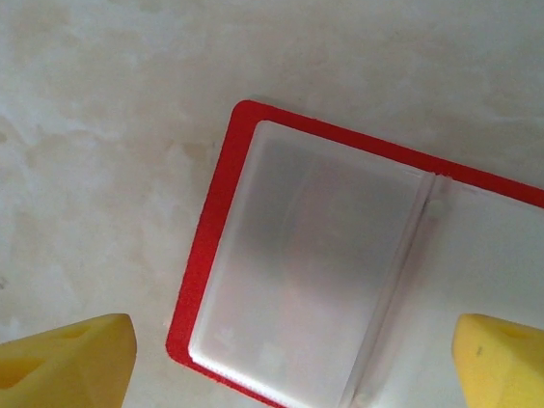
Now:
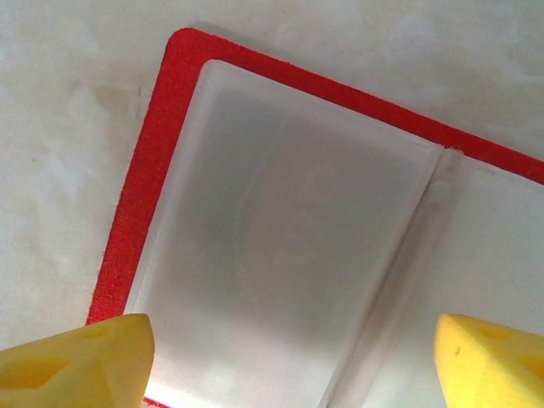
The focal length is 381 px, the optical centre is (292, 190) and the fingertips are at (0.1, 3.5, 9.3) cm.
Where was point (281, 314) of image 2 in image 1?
[315, 306]
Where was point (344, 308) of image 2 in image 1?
[366, 299]
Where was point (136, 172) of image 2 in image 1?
[210, 201]
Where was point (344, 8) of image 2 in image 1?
[355, 78]
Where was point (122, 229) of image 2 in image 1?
[201, 242]
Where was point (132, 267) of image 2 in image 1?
[207, 271]
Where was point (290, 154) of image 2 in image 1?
[319, 184]
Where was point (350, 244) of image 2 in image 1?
[367, 249]
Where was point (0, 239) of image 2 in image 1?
[117, 253]
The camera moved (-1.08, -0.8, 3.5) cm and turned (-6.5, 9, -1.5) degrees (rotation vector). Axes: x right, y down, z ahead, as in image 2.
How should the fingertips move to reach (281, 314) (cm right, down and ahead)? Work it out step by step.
Match in image 1: (315, 306)
Lens distortion: small
With the camera's turn undone = (315, 306) rotated by (6.5, -9, 1.5) degrees = (253, 260)
Parallax in y = 260 - 314 = -54 px
Pixels from centre = 260 - 190 = 70 px
Depth = (focal length * move down - pixels from centre * move ahead) / parallax = (381 * (-0.8) - 70 * 3.5) / (-54) = (-304.8 - 245) / (-54) = -549.8 / (-54) = 10.2 cm
Right of the camera = (x - centre x) * depth / focal length = (281 - 292) * 10.2 / 381 = -0.3 cm
Down from the camera = (y - centre y) * depth / focal length = (314 - 190) * 10.2 / 381 = 3.3 cm
From the fingertips = (right, down, depth) - fingertips = (-0.3, 3.3, 10.2) - (0.1, 3.5, 9.3) = (-0.4, -0.2, 0.9) cm
Would the fingertips close on that exact spot? maybe
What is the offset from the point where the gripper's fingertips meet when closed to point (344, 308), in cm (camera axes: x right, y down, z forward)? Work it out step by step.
Match in image 1: (366, 299)
Lens distortion: small
With the camera's turn undone = (366, 299) rotated by (6.5, -9, 1.5) degrees = (302, 253)
Parallax in y = 253 - 308 = -55 px
Pixels from centre = 253 - 190 = 63 px
Depth = (focal length * move down - pixels from centre * move ahead) / parallax = (381 * (-0.8) - 63 * 3.5) / (-55) = (-304.8 - 220.5) / (-55) = -525.3 / (-55) = 9.6 cm
Right of the camera = (x - centre x) * depth / focal length = (344 - 292) * 9.6 / 381 = 1.3 cm
Down from the camera = (y - centre y) * depth / focal length = (308 - 190) * 9.6 / 381 = 3.0 cm
From the fingertips = (right, down, depth) - fingertips = (1.3, 3.0, 9.6) - (0.1, 3.5, 9.3) = (1.2, -0.5, 0.3) cm
Would the fingertips close on that exact spot? yes
